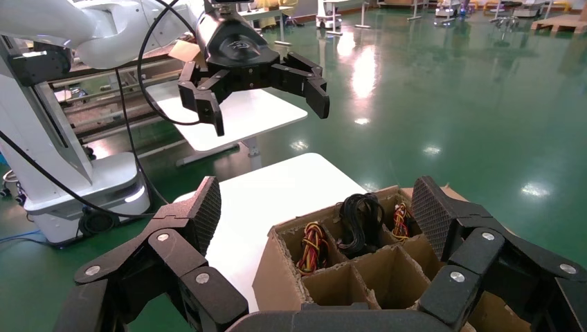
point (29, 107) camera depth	1.37 m.
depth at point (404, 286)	0.49 m.
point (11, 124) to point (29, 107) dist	0.12 m.
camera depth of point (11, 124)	1.38 m.
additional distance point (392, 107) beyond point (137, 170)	1.13 m.
